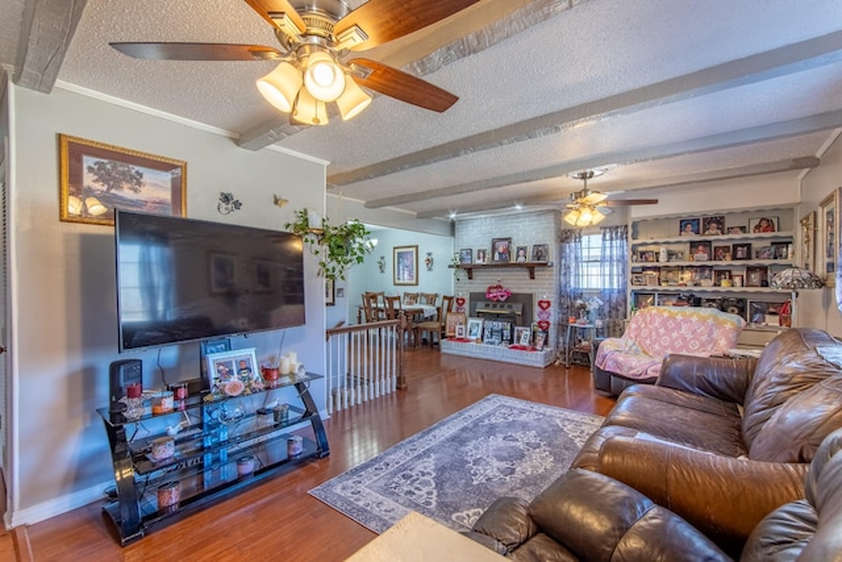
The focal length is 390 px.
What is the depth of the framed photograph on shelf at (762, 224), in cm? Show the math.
Opposite edges: (749, 225), (778, 225)
Actual size ~ 33.5 cm
Size in the image = 778 - 749 = 29 px
Depth = focal length * actual size / size in the image = 390 * 33.5 / 29 = 450.5 cm
